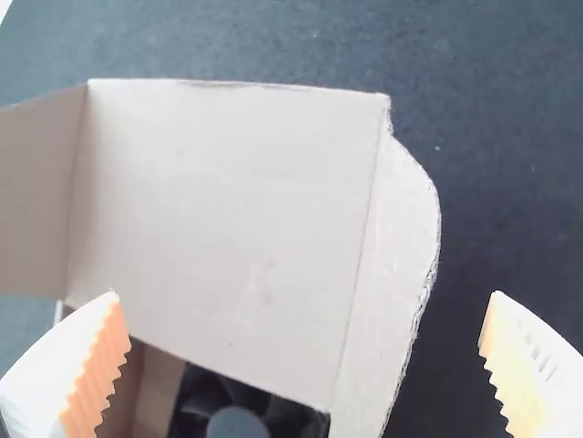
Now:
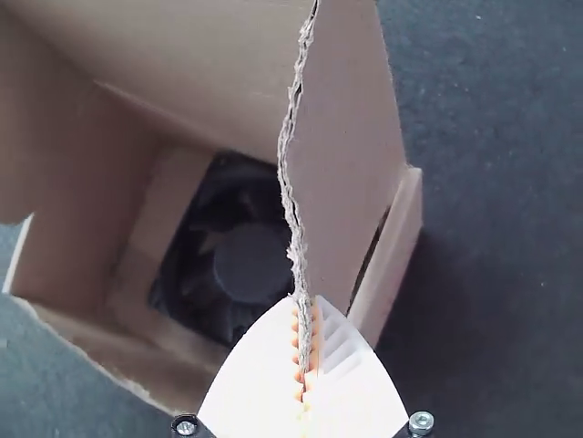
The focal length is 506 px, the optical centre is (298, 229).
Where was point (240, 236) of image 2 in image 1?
[223, 416]
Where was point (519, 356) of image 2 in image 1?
out of view
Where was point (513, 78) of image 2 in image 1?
[474, 216]
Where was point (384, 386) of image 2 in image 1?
out of view
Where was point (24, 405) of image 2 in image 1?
out of view
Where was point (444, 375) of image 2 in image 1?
out of view
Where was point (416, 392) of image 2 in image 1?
out of view
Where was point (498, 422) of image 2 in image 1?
out of view
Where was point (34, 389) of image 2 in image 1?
out of view
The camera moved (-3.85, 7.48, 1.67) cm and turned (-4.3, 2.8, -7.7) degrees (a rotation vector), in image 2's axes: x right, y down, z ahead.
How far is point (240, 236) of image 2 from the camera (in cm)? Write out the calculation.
Same point in image 1: (223, 416)
Lens distortion: too large to triangulate
Depth ≈ 25.2 cm
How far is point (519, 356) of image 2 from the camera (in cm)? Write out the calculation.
Same point in image 1: out of view, so can't triangulate
Depth ≈ 23.7 cm
